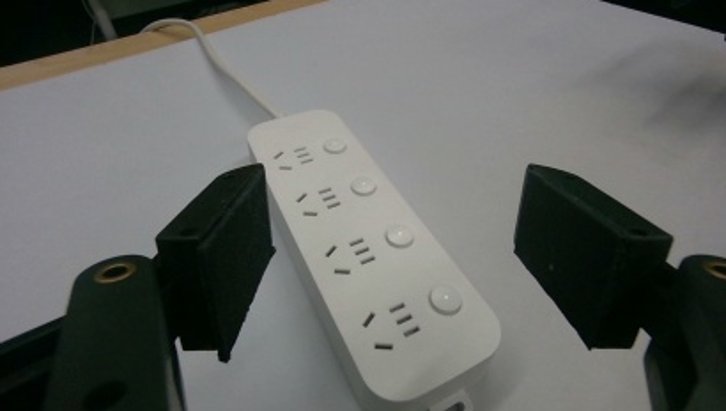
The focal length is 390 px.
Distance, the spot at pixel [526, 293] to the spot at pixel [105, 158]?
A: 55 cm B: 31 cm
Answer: B
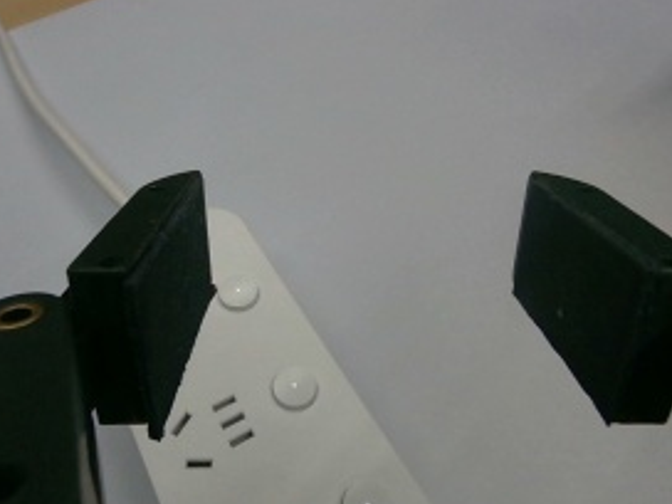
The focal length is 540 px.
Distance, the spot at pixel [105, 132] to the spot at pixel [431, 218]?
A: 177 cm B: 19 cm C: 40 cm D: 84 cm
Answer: B
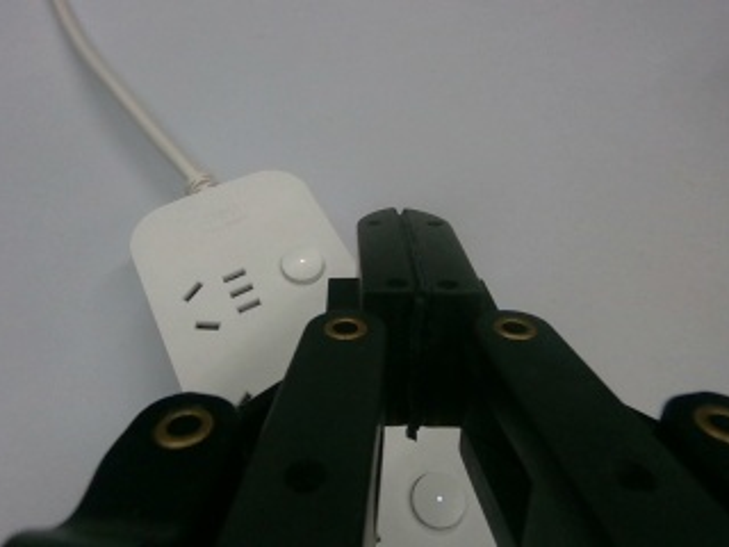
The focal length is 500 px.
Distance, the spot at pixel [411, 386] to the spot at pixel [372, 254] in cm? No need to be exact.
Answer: 3 cm.
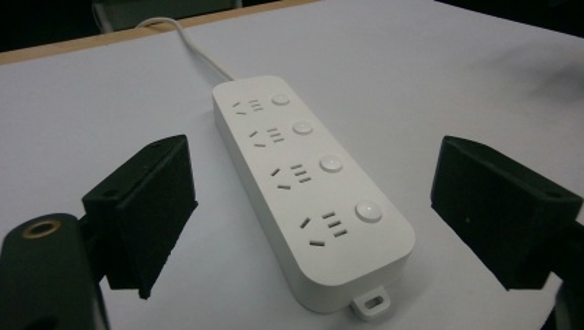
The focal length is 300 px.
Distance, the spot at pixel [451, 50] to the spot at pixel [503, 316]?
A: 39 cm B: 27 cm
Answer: A
